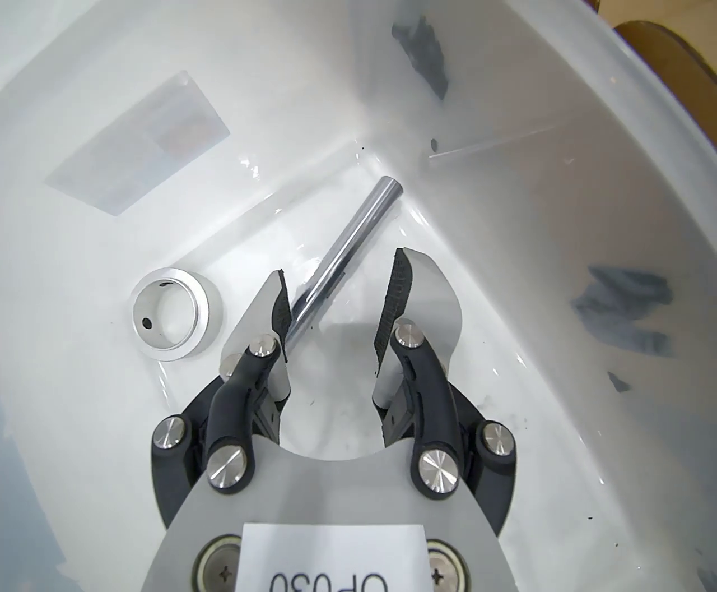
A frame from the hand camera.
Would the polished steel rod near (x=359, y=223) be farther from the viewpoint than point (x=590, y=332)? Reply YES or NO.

YES

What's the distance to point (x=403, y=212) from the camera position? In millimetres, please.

132

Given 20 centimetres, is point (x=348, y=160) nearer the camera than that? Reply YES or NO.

YES

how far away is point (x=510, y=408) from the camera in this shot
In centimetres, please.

12.1

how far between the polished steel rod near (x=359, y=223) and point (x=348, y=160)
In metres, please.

0.034

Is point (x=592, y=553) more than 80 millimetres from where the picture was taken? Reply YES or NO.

YES

